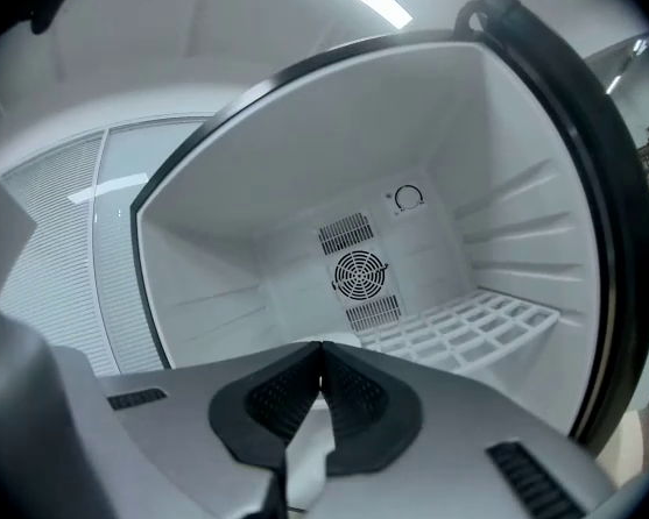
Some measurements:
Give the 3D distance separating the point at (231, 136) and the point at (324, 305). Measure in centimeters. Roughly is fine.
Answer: 27 centimeters
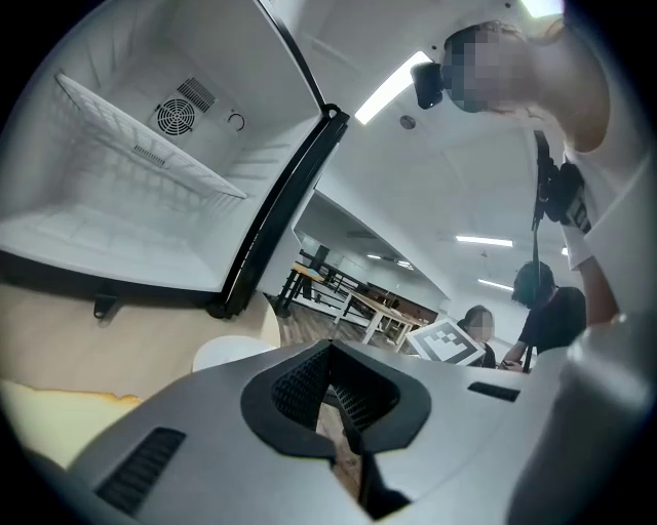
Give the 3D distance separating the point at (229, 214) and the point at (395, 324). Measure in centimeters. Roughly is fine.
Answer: 485 centimeters
